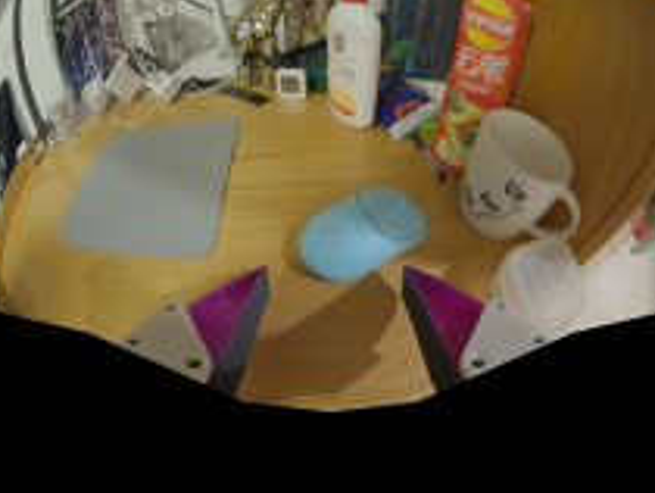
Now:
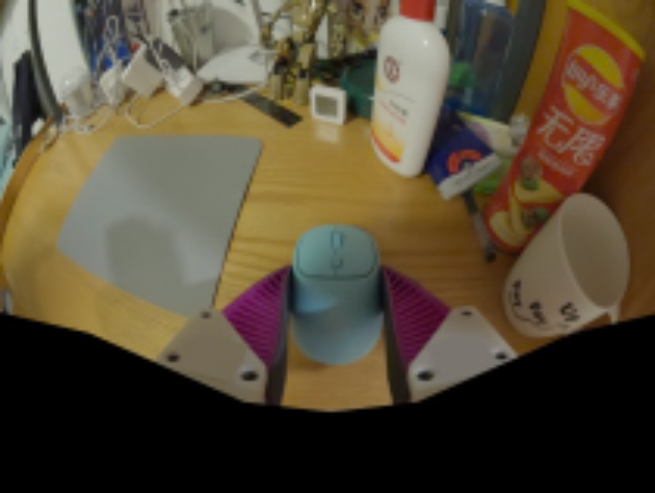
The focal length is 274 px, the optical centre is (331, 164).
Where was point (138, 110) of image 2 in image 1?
[123, 113]
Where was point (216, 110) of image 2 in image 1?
[195, 103]
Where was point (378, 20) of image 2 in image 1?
[326, 12]
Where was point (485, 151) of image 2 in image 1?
[424, 100]
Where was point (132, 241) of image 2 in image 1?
[136, 212]
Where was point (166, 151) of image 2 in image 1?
[157, 139]
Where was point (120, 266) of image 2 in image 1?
[126, 235]
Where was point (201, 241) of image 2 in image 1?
[199, 197]
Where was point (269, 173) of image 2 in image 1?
[250, 140]
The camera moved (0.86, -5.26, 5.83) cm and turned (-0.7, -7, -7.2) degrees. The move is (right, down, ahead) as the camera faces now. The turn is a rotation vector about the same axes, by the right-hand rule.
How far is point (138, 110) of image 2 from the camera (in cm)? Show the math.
In image 1: (123, 113)
Lens distortion: too large to triangulate
Depth ≈ 38.1 cm
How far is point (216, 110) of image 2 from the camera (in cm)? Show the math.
In image 1: (195, 103)
Lens distortion: too large to triangulate
Depth ≈ 36.0 cm
